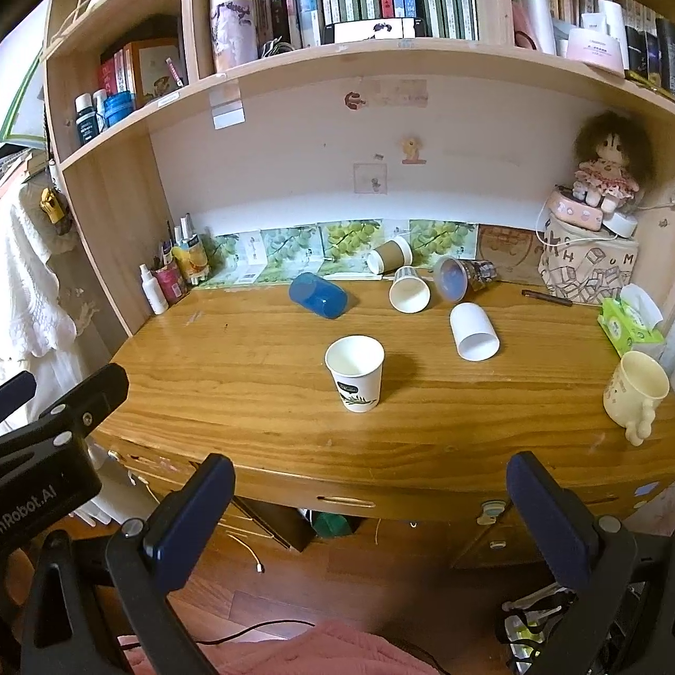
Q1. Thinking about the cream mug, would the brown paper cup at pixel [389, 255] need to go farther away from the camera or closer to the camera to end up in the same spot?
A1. Closer.

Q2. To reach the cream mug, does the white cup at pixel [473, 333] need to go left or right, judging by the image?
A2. Right.

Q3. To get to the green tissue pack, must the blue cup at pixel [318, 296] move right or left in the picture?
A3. Right.

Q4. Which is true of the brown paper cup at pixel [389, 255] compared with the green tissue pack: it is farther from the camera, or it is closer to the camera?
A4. Farther.

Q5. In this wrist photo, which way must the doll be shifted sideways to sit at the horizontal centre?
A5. Left.

